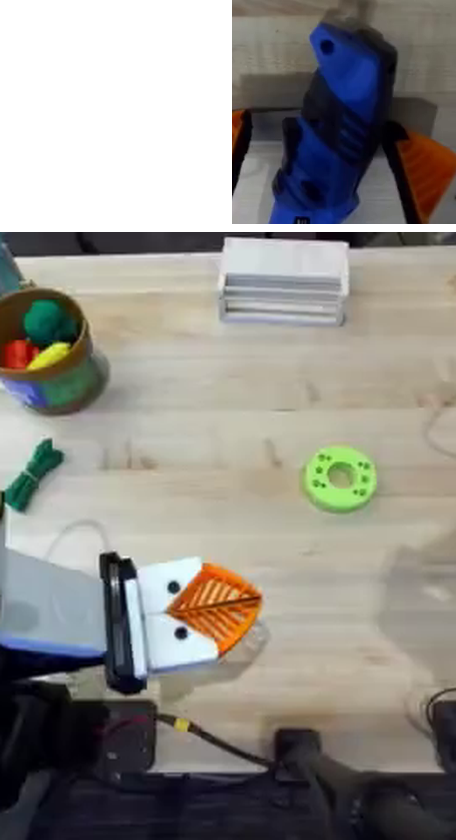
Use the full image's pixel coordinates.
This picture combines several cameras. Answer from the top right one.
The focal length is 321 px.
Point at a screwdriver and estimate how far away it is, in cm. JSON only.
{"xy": [336, 133], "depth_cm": 16.2}
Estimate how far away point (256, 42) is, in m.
0.175
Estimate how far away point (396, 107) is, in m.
0.194
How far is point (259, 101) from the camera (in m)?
0.195
